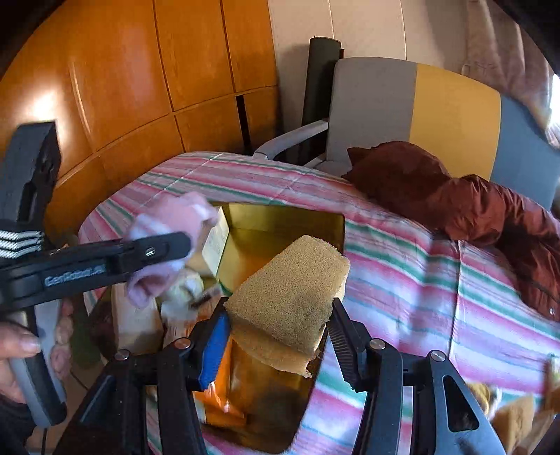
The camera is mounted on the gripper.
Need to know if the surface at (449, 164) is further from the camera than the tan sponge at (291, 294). yes
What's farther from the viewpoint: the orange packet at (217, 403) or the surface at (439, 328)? The surface at (439, 328) is farther.
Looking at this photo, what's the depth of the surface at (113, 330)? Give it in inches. Roughly 7.6 in from the viewpoint.
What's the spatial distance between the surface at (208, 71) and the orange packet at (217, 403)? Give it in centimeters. ~117.5 cm
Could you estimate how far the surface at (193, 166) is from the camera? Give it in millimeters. Around 598 mm.
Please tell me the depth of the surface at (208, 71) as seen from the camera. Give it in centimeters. Close to 74.1 cm.
